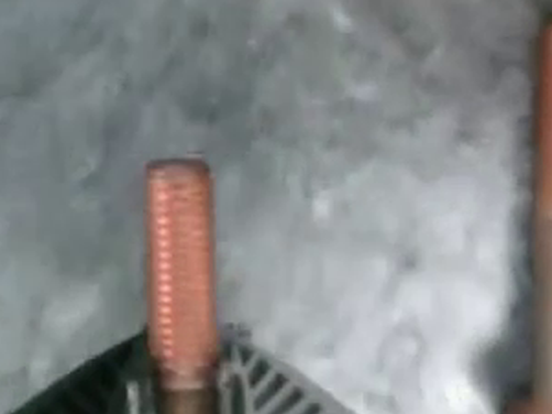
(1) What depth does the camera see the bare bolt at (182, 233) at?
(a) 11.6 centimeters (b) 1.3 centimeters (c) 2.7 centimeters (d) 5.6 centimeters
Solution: a
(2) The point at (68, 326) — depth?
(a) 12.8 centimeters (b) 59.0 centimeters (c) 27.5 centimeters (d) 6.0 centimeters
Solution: a
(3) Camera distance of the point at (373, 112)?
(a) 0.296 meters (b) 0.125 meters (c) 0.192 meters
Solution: b
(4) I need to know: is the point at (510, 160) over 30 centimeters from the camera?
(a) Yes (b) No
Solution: b
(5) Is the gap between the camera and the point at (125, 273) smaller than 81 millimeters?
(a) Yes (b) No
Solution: b
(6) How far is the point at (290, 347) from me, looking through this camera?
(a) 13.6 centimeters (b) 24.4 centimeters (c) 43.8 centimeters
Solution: a
